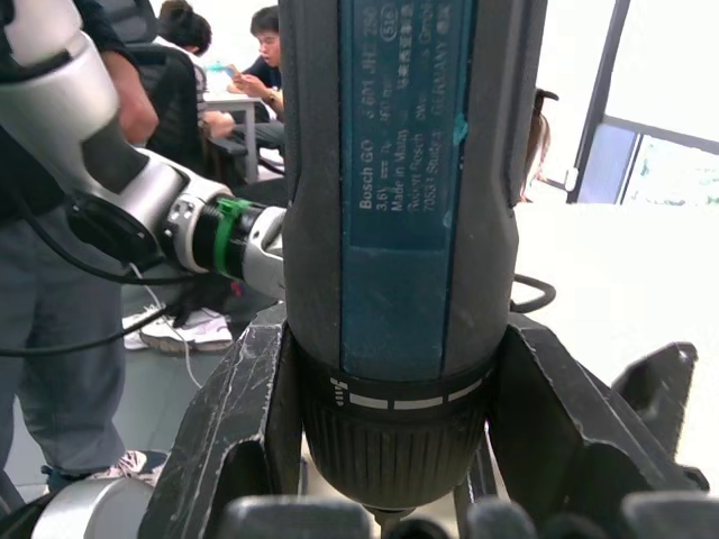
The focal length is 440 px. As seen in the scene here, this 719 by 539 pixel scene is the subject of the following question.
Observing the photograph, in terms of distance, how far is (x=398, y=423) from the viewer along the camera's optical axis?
0.235ft

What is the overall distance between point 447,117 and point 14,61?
270 millimetres

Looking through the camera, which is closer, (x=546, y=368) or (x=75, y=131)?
(x=546, y=368)

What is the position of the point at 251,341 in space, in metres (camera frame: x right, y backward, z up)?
(-0.018, -0.072, -0.012)

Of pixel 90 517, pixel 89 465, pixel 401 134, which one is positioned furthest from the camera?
pixel 89 465

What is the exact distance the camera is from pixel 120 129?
0.28 m

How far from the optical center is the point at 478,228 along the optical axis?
62 millimetres

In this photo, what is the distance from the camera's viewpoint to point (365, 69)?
57mm

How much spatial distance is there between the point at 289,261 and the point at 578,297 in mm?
401

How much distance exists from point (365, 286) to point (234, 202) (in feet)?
0.82

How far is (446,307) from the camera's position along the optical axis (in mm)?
64

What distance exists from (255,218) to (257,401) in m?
0.24

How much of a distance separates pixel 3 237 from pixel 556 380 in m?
0.70

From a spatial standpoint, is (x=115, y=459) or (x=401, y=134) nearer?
(x=401, y=134)

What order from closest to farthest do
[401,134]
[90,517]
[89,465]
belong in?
[401,134]
[90,517]
[89,465]

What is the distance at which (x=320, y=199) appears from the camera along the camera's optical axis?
0.06 meters

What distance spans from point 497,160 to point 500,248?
13mm

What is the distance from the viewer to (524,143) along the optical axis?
2.50 inches

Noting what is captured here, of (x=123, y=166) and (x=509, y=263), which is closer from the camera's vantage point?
(x=509, y=263)

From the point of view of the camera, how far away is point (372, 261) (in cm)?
6.3

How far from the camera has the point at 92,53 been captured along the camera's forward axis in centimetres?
25.4

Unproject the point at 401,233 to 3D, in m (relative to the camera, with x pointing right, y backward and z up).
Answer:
(0.006, -0.061, 0.005)

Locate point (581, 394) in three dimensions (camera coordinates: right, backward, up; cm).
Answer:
(3.1, -6.2, -1.8)
